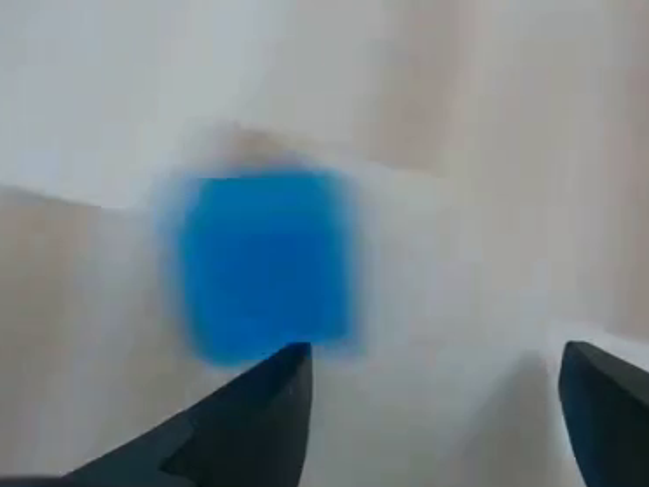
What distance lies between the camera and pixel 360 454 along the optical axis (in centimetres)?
10.5

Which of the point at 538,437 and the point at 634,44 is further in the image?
the point at 634,44

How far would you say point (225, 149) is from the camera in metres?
0.125

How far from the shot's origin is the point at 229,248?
117 millimetres

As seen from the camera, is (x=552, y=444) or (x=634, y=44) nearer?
(x=552, y=444)

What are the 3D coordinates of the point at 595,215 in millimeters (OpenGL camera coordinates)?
(62, 6, -123)

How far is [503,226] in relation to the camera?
121 millimetres

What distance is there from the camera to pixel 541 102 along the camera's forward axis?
0.132 metres

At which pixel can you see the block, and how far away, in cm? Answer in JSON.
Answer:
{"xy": [262, 266], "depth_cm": 11.6}

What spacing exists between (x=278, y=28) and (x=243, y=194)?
42 mm

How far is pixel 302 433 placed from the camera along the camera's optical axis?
0.094 m

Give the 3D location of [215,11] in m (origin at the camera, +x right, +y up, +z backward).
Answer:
(-0.025, 0.053, -0.136)

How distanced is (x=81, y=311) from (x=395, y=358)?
0.201 ft

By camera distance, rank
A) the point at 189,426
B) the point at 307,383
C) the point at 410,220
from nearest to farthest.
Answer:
the point at 189,426, the point at 307,383, the point at 410,220

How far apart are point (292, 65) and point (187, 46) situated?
24 millimetres

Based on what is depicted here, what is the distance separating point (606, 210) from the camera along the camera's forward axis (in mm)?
123

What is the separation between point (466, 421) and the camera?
10.8 centimetres

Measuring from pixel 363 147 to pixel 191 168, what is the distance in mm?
37
